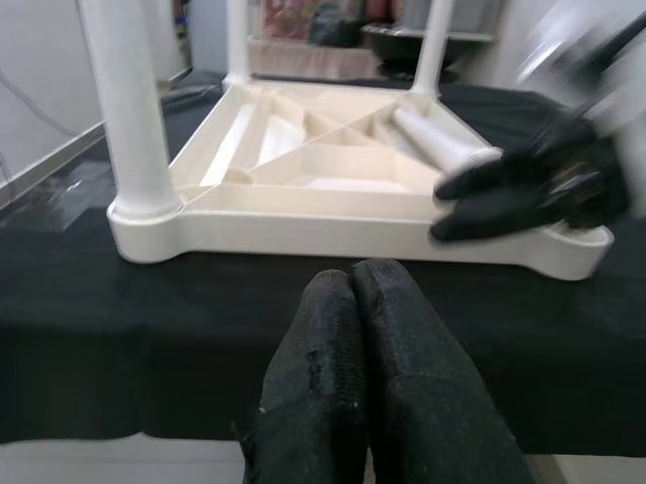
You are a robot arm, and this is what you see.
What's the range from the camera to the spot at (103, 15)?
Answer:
22.1 centimetres
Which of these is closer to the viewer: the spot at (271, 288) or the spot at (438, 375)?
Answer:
the spot at (438, 375)
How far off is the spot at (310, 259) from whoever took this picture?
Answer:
30.5 centimetres
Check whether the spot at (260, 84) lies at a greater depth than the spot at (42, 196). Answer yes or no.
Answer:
yes
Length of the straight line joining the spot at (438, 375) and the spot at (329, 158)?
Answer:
38.8 centimetres
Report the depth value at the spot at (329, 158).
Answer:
43.4 centimetres
